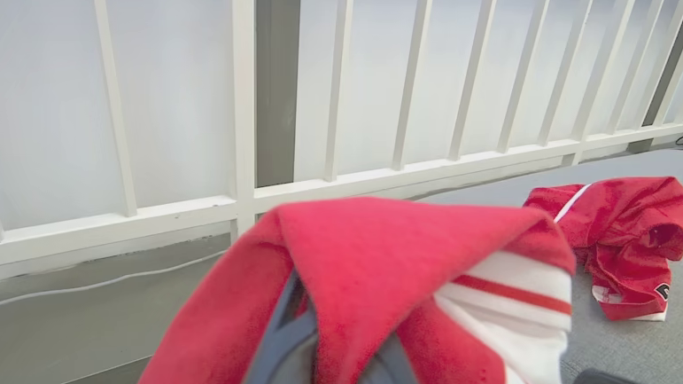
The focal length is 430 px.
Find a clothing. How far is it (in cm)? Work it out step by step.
Pixel: (624, 216)
Edges: (608, 180), (611, 319)
Span in pixels = √((611 − 608)² + (319 − 180)²) = 139 px
Actual span ≈ 15.2 cm
Distance from the camera = focal length × actual span / span in pixels = 430 × 15.2 / 139 = 47.0 cm
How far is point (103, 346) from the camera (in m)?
0.72
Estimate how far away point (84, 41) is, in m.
0.79
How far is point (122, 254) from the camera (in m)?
0.96
